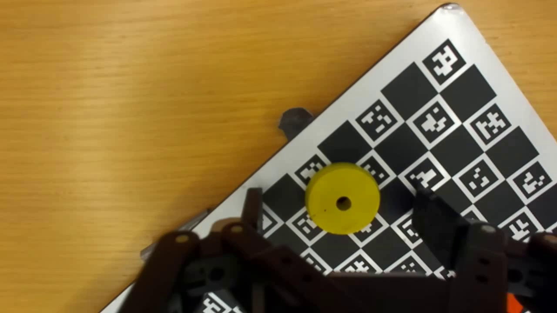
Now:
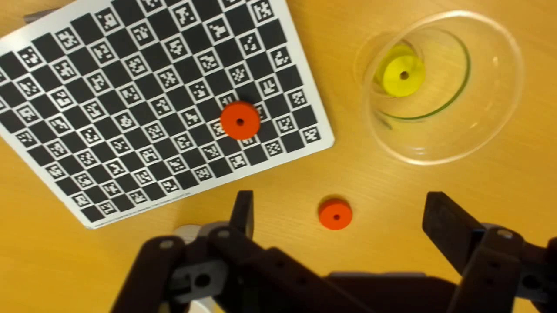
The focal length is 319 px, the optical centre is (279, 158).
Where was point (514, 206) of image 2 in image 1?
out of view
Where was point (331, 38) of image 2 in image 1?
out of view
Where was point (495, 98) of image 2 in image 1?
out of view
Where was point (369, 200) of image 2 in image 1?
out of view
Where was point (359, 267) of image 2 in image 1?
out of view
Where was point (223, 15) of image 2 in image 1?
[427, 155]
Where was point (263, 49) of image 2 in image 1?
[500, 180]
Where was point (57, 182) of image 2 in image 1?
out of view
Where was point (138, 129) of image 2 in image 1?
out of view
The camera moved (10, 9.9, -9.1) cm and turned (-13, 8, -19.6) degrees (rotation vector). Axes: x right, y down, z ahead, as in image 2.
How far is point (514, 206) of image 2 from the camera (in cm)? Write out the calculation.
Match in image 1: out of view, so can't triangulate
Depth ≈ 35.7 cm
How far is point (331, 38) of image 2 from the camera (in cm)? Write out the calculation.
Match in image 1: out of view, so can't triangulate
Depth ≈ 28.3 cm
